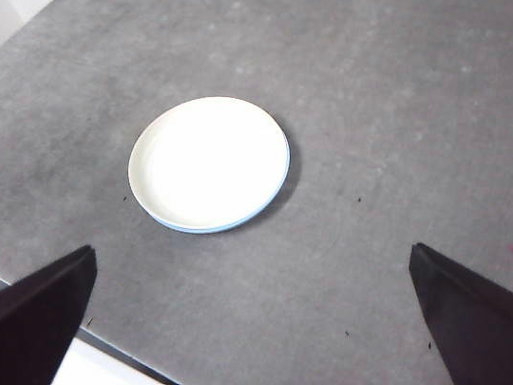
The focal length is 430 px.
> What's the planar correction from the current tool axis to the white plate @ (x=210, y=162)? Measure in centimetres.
To line the gripper up with the white plate @ (x=210, y=162) in its own frame, it should move 5.5 centimetres left and 13.8 centimetres down.
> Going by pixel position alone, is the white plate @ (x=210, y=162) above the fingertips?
Yes.
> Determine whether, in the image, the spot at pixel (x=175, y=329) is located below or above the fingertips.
In the image, the spot at pixel (x=175, y=329) is below the fingertips.
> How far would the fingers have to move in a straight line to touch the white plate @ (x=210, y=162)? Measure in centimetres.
The distance from the fingertips to the white plate is 43.9 centimetres.
